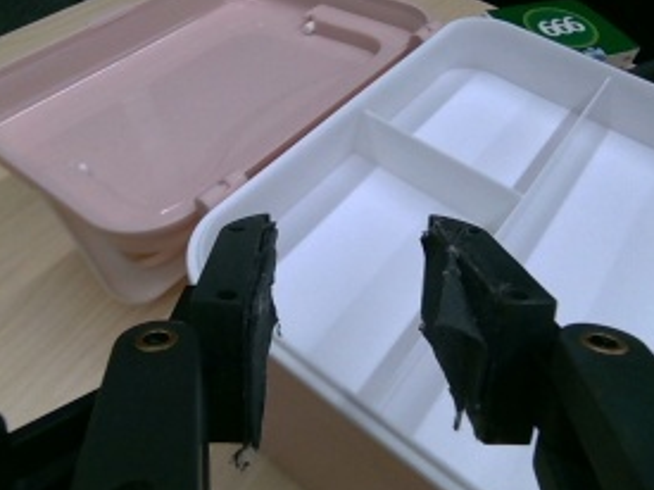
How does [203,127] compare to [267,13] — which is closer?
[203,127]

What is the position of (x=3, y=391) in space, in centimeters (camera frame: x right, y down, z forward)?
(-16.5, 7.5, 25.8)

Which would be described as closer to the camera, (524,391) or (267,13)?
(524,391)

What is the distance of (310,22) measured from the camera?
12.52 inches

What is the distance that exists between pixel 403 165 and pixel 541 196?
2.44 inches

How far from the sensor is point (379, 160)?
0.760 ft

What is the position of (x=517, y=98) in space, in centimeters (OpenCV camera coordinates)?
(9.9, -7.7, 27.1)

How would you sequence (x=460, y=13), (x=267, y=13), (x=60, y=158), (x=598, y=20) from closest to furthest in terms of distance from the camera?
(x=60, y=158) < (x=267, y=13) < (x=598, y=20) < (x=460, y=13)

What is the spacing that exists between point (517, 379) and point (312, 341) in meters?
0.114

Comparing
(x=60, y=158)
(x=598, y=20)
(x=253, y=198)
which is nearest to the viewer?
(x=253, y=198)

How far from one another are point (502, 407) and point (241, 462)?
20.2cm

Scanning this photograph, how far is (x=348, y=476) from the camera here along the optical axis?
184mm

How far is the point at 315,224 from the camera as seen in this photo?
214 millimetres

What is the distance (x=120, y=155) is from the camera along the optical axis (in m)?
0.243

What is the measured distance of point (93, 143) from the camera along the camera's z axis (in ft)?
0.810

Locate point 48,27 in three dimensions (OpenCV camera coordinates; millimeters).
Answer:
(-252, -197, 451)

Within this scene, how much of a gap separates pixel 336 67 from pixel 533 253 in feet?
0.511

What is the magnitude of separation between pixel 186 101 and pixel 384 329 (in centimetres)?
16.7

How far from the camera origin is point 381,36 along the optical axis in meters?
0.296

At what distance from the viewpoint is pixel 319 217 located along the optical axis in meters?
0.216

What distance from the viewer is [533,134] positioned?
257mm

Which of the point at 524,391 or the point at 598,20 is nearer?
the point at 524,391

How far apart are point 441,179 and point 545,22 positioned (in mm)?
243
